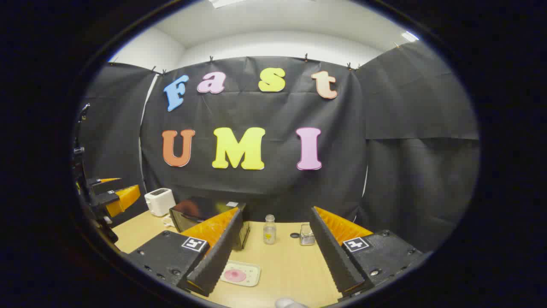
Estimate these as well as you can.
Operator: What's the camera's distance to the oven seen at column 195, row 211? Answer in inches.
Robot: 19.8 in
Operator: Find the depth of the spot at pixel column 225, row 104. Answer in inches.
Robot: 34.1 in
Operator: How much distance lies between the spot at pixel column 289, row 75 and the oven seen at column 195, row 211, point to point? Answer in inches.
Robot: 46.1 in
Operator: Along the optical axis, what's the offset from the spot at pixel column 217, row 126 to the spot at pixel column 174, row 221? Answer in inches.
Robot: -16.1 in
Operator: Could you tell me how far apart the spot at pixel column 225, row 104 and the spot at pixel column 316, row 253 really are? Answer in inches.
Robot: 45.1 in
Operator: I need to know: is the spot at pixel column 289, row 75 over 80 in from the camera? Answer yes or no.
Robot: No
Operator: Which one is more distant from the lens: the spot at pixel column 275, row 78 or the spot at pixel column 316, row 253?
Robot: The spot at pixel column 275, row 78
